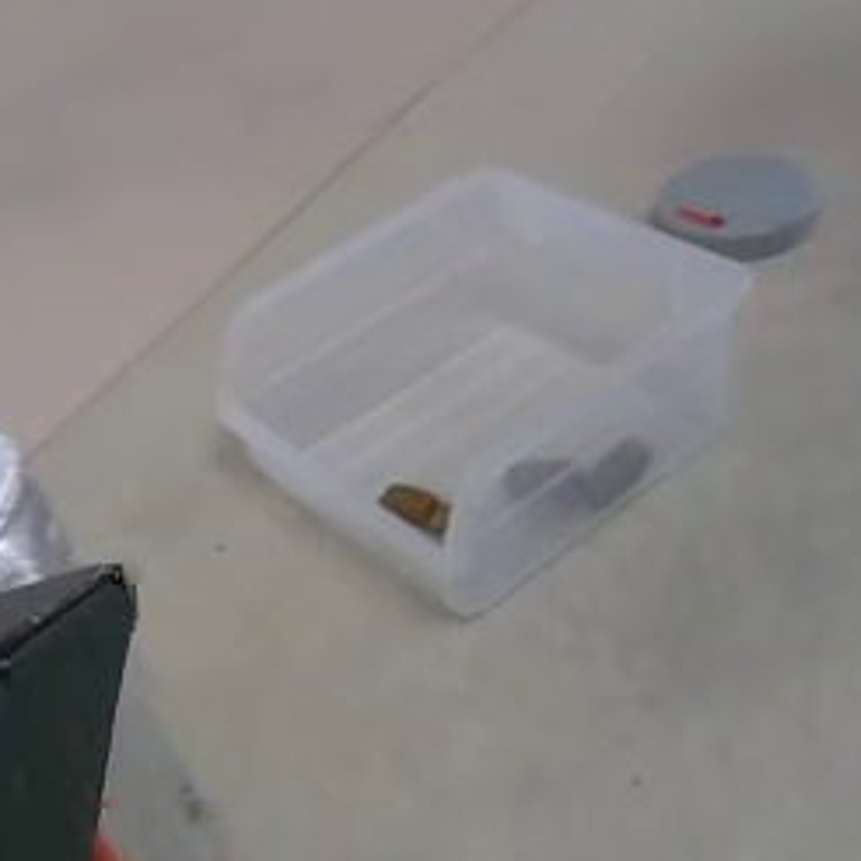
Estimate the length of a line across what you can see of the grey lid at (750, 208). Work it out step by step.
Physical size ~ 4.8 cm
Endpoints: (652, 208), (817, 208)
Size in the image = 817 - 652 = 165 px
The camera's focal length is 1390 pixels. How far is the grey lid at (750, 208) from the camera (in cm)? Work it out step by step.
Depth = focal length * physical size / size in the image = 1390 * 4.8 / 165 = 40.4 cm
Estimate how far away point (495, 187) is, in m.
0.41
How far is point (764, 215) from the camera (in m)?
0.40
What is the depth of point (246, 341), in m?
0.37
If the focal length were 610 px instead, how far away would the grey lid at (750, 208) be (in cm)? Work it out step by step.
Depth = focal length * physical size / size in the image = 610 * 4.8 / 165 = 17.7 cm
